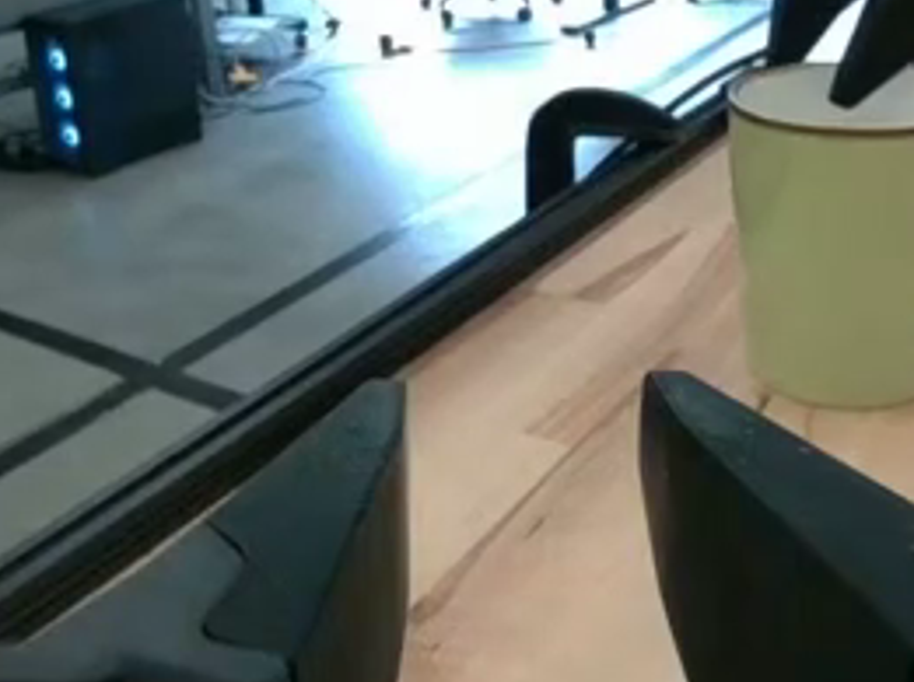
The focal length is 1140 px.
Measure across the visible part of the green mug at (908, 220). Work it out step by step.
Actual size ≈ 12.8 cm
Edges: (908, 71), (908, 400)
Apparent size = 400 - 71 = 329 px
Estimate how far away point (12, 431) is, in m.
2.069
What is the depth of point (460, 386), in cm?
48.6
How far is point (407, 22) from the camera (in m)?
4.997
